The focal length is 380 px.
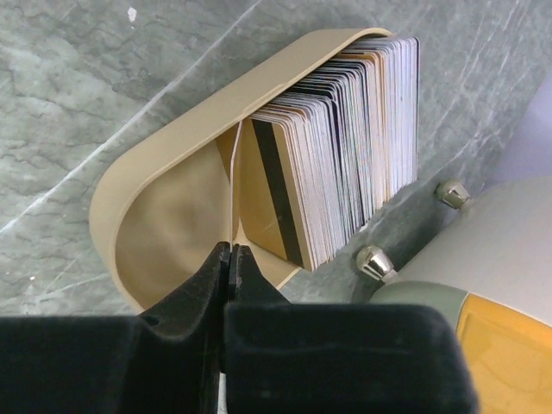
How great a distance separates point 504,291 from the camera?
239mm

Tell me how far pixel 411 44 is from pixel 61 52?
15.8cm

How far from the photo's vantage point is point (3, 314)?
163mm

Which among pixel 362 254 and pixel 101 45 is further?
pixel 362 254

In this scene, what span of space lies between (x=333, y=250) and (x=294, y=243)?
2.4 cm

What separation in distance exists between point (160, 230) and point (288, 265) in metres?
0.07

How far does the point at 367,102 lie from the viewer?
0.588 ft

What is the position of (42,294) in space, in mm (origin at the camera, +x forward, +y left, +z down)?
(169, 111, 42)

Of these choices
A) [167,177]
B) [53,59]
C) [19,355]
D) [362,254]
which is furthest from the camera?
[362,254]

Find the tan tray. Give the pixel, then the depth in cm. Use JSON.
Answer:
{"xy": [135, 172], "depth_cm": 14.6}

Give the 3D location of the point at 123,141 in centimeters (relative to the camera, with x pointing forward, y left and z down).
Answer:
(16.9, 7.1, -3.1)

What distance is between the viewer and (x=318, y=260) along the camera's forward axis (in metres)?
0.20

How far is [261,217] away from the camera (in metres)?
0.20

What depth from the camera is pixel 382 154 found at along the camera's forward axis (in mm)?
201

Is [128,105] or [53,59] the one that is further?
[128,105]

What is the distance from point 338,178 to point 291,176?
3.0 cm

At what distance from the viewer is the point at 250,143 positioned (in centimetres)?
17.1

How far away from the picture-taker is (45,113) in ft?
0.47

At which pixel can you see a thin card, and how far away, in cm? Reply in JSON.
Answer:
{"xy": [231, 185], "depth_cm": 19.7}
